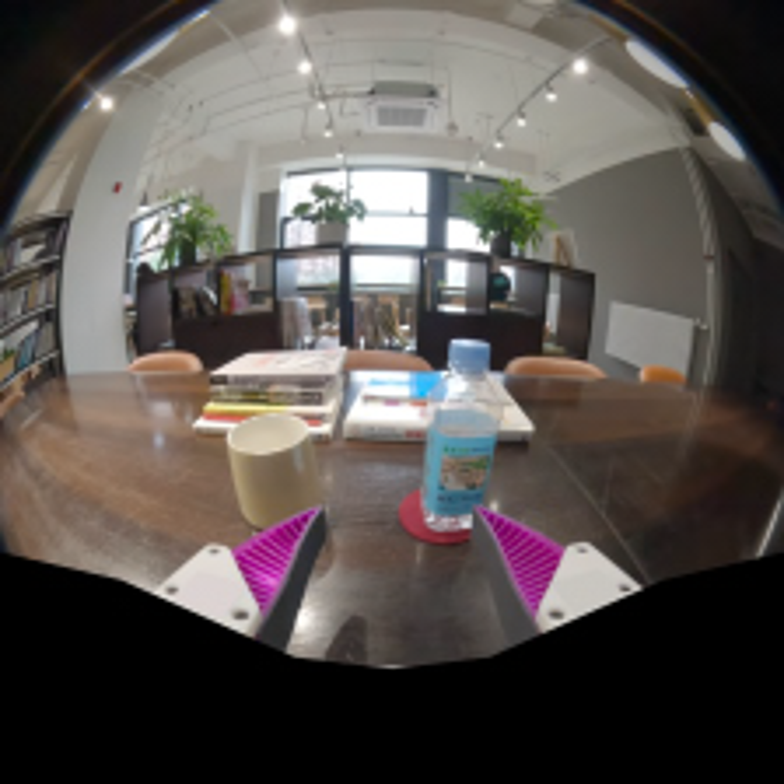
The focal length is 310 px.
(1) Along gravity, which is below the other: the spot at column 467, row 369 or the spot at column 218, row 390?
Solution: the spot at column 218, row 390
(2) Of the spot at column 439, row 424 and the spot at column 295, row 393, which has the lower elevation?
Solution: the spot at column 295, row 393
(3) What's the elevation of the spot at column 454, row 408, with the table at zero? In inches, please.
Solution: roughly 5.0 inches
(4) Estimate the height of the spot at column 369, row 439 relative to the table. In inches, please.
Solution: roughly 0.0 inches
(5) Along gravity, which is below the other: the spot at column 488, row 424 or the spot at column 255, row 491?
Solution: the spot at column 255, row 491
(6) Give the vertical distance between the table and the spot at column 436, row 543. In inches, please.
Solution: roughly 0.0 inches
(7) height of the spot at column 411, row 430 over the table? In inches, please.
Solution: roughly 0.7 inches
